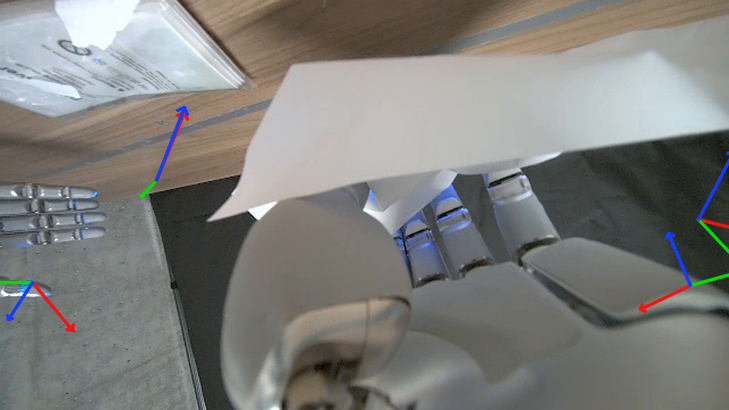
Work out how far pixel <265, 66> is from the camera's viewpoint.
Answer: Approximately 0.262 metres.
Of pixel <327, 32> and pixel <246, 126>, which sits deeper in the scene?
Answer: The more distant is pixel <246, 126>.
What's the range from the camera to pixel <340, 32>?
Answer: Approximately 0.228 metres.
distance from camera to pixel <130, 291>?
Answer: The camera is 0.849 metres from pixel <130, 291>.
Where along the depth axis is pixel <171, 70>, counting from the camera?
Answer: Approximately 0.225 metres.
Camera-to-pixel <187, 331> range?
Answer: About 0.976 metres.
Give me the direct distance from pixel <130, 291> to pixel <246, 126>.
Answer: That's roughly 0.836 metres.
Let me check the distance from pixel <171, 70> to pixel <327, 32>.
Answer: That's roughly 0.142 metres.
